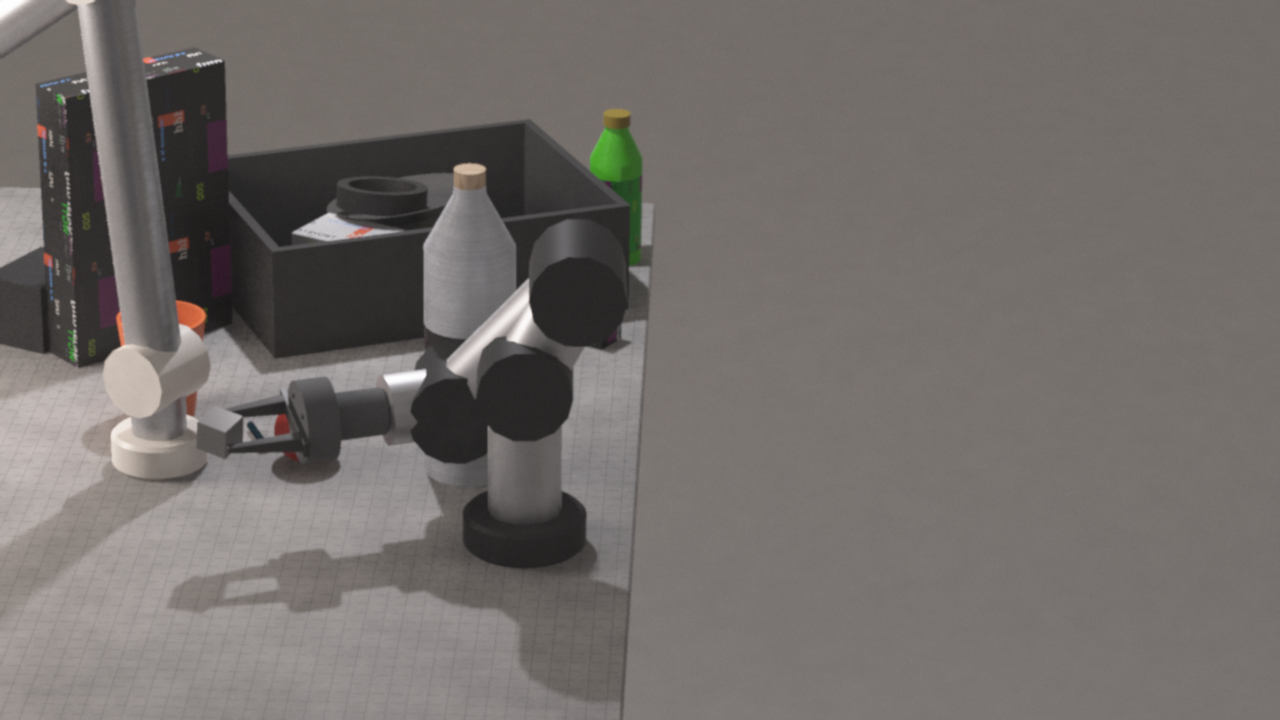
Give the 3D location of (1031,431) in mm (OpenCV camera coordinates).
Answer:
(641, 117, 6022)

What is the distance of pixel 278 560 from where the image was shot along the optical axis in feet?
11.17

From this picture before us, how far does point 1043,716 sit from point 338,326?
1.62 m

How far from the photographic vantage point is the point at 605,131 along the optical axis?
4066 mm

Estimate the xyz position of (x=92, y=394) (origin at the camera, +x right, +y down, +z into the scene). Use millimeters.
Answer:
(-559, 35, 3753)

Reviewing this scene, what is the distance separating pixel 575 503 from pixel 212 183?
2.122 ft

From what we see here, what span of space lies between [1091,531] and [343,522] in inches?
94.56

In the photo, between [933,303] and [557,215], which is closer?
[557,215]

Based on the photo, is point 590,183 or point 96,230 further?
point 590,183

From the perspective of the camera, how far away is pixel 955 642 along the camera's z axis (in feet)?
17.46

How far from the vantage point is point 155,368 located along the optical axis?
351.5 cm

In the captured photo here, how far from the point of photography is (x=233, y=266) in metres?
3.95

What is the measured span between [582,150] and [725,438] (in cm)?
140.4

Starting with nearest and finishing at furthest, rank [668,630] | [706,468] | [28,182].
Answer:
[668,630] < [706,468] < [28,182]

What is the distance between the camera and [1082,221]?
6927mm

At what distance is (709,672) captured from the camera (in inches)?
205.66

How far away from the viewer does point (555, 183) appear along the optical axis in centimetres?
411.9
